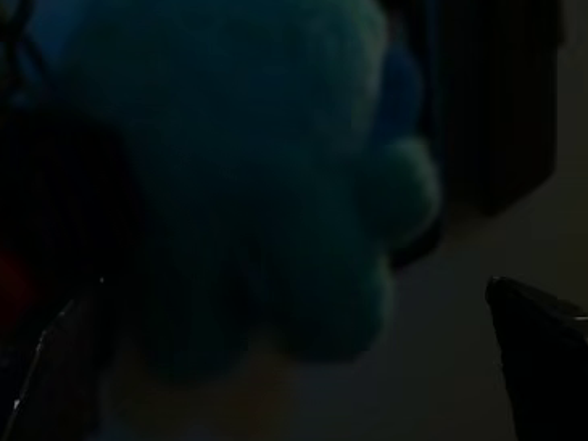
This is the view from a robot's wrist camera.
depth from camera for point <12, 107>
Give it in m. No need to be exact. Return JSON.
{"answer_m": 0.14}
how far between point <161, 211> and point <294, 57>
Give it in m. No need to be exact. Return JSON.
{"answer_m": 0.04}
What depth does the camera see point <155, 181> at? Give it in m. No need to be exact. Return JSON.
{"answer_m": 0.13}
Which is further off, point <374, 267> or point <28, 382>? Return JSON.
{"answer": "point <374, 267>"}
